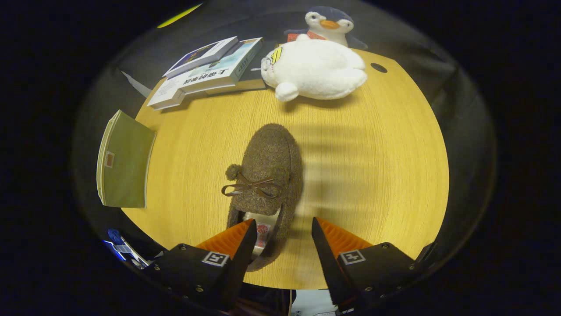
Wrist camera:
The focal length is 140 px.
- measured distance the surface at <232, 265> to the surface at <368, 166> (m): 0.233
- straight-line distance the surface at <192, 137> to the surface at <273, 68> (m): 0.238
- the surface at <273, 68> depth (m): 0.190
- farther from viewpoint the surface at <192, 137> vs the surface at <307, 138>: surface at <192, 137>
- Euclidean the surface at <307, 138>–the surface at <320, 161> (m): 0.049
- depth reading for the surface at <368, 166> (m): 0.208
